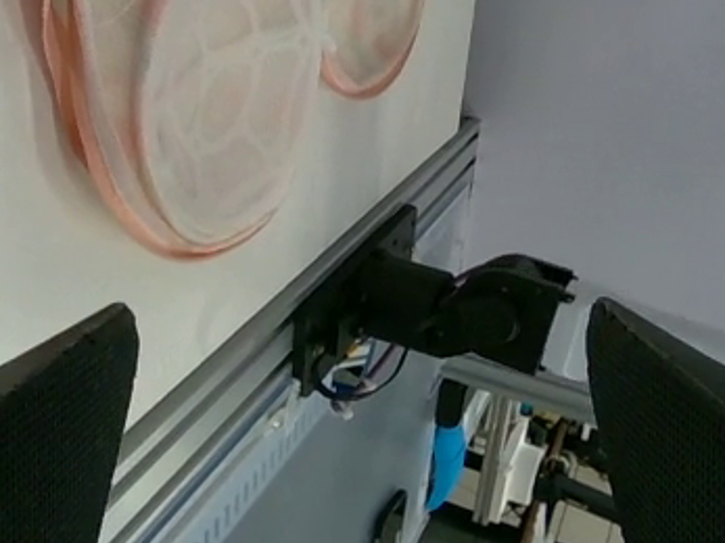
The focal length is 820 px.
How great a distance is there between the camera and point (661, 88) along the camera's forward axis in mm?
754

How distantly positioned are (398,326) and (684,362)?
473mm

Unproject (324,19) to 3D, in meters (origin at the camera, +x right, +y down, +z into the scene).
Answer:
(-0.019, -0.128, 0.407)

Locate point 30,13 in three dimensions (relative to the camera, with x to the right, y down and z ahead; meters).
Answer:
(-0.106, -0.082, 0.254)

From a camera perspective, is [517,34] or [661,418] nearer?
[661,418]

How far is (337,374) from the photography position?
1.994 feet

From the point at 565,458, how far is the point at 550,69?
1.041 metres

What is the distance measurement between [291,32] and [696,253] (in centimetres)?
55.8

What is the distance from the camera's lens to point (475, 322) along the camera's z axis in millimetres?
550

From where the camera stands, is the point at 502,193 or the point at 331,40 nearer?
the point at 331,40

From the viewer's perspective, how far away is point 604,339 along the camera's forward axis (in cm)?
13.8

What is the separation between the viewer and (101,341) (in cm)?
13.1

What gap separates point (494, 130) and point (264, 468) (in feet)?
1.495

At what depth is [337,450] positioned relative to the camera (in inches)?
26.76

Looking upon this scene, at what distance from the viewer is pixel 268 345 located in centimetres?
49.9

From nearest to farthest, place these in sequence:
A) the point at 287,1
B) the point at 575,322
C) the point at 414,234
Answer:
the point at 287,1 < the point at 575,322 < the point at 414,234

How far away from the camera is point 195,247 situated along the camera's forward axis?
34.3 cm

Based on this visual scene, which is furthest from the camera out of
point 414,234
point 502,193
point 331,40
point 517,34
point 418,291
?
point 502,193

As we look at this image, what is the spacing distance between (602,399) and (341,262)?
0.433 m

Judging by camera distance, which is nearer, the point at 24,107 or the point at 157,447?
the point at 24,107

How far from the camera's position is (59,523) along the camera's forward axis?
0.377 feet

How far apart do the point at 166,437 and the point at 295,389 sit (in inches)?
5.66

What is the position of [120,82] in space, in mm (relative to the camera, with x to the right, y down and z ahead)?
(-81, -63, 269)
